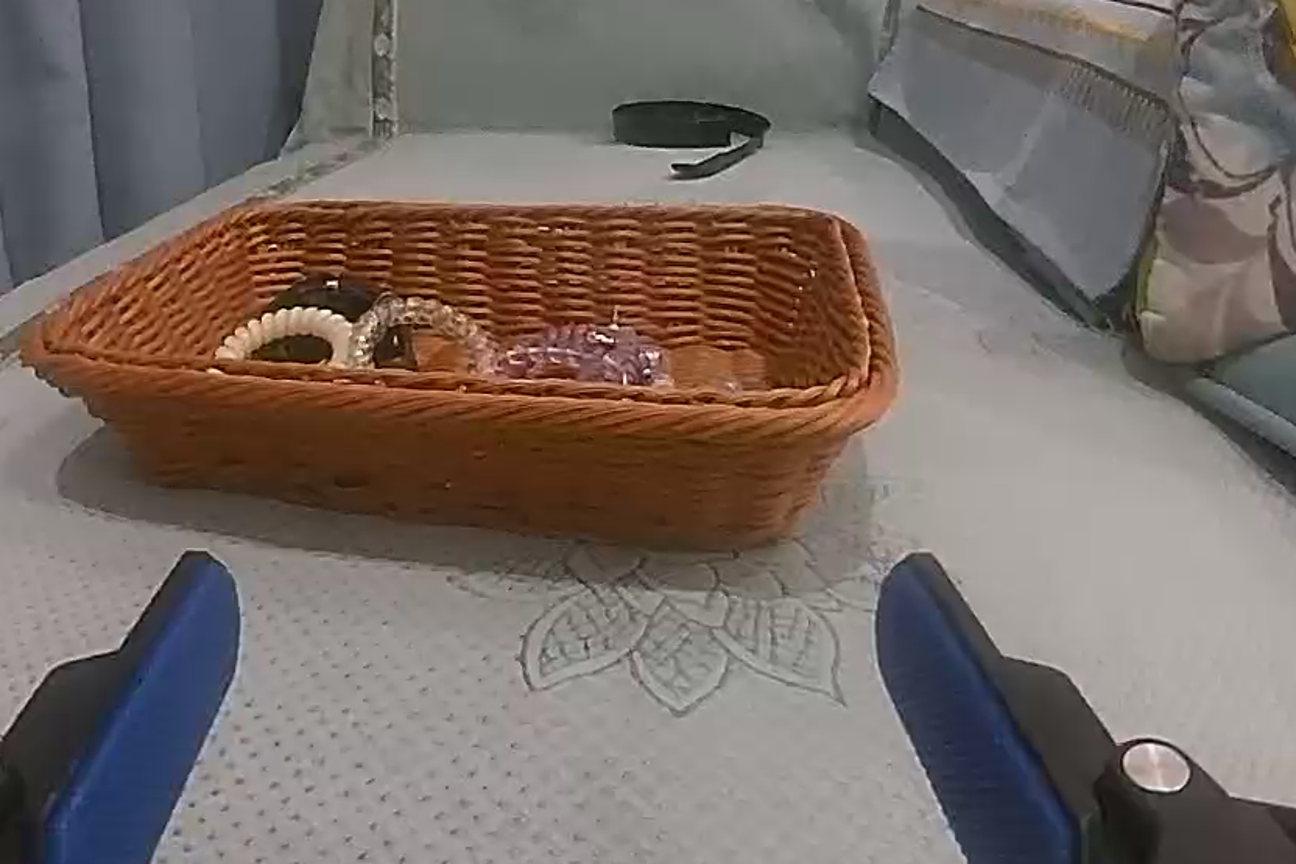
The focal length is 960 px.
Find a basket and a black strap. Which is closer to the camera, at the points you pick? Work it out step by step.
Basket: at (764, 309), depth: about 40.2 cm
Black strap: at (667, 126), depth: about 107.3 cm
Depths: 40.2 < 107.3
Answer: basket
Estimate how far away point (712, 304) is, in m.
0.408
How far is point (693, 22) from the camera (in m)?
1.158
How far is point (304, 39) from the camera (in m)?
1.294
